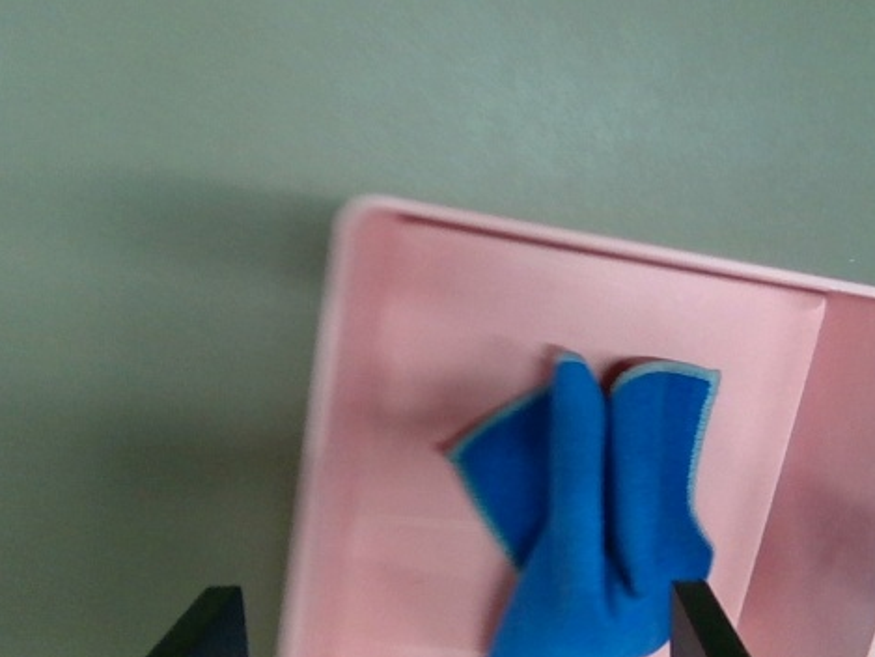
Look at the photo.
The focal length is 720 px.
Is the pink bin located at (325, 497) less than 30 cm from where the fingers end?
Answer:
Yes.
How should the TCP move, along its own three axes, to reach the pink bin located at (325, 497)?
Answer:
6.2 cm to the left; 2.3 cm down; 12.7 cm forward.
